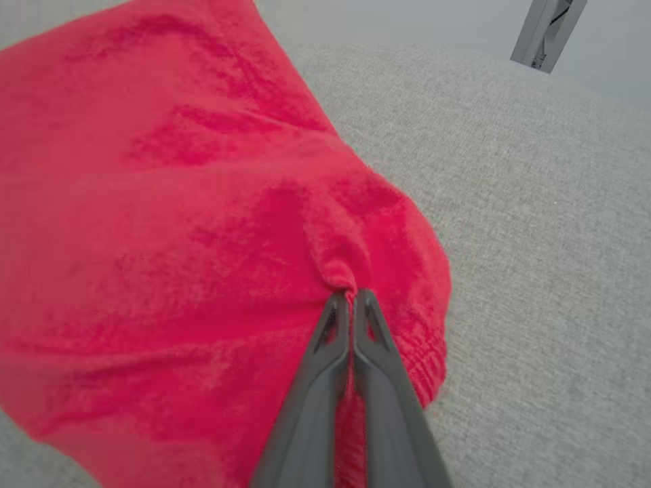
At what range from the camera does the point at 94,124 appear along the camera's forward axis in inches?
6.74

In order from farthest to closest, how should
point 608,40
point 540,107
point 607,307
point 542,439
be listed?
point 608,40 > point 540,107 > point 607,307 > point 542,439

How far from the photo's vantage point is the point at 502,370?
114mm

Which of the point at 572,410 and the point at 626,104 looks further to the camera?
the point at 626,104

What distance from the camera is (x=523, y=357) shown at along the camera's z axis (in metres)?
0.117

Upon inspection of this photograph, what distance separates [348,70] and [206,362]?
214mm

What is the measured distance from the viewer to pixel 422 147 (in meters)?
0.187

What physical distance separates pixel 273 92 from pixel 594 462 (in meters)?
0.209

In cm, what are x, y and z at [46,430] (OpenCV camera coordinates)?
(-9.3, 6.2, 10.9)

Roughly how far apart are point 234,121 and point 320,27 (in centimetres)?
17.2

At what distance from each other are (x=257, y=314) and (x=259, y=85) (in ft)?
0.421

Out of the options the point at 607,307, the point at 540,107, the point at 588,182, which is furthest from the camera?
the point at 540,107

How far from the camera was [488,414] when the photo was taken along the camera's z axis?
0.349ft

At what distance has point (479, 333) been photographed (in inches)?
4.82

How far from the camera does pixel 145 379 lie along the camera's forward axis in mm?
108

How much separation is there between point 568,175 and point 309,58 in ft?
0.613

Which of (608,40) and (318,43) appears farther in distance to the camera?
(608,40)

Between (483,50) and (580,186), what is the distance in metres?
0.474

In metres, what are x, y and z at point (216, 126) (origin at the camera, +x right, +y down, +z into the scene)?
(-0.054, -0.058, 0.174)

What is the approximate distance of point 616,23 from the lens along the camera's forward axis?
16.89 inches

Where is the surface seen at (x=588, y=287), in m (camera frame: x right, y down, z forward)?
(0.113, 0.018, 0.134)

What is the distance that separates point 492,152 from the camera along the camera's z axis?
18.7 cm

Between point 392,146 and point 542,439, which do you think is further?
point 392,146
